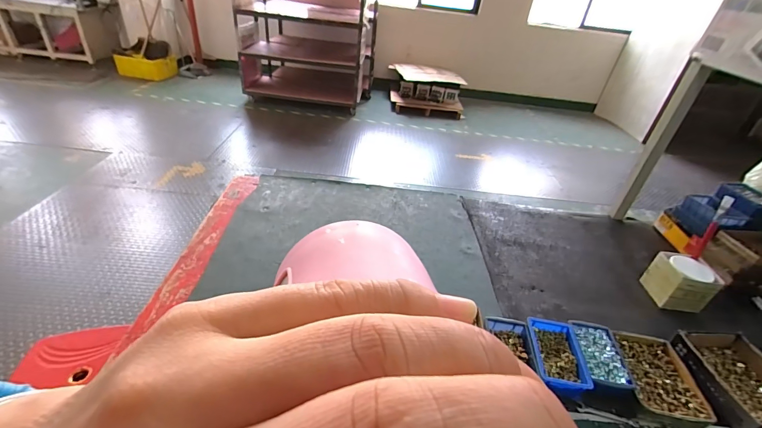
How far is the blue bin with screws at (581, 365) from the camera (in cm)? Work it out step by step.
Endpoints: (544, 319), (572, 398)
True span ≈ 17.8 cm
Apparent span = √((572 - 544)² + (398 - 319)²) = 84 px
Focal length ≈ 360 px
Depth = focal length · true span / apparent span = 360 · 17.8 / 84 = 76.3 cm
